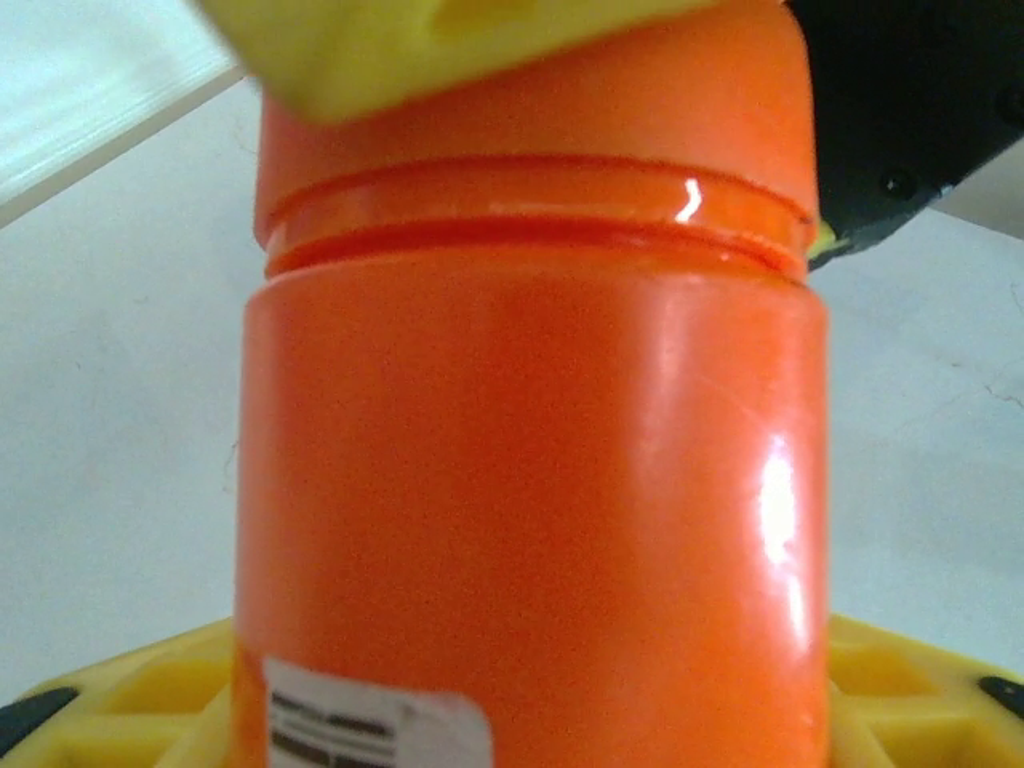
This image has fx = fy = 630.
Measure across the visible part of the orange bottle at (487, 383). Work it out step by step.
True span ≈ 5.8 cm
Opposite edges: (243, 384), (826, 382)
Span in pixels = √((826 − 243)² + (384 − 382)²) = 583 px
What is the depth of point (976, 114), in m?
0.090
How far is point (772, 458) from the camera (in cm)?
5.6
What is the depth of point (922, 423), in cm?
38.3
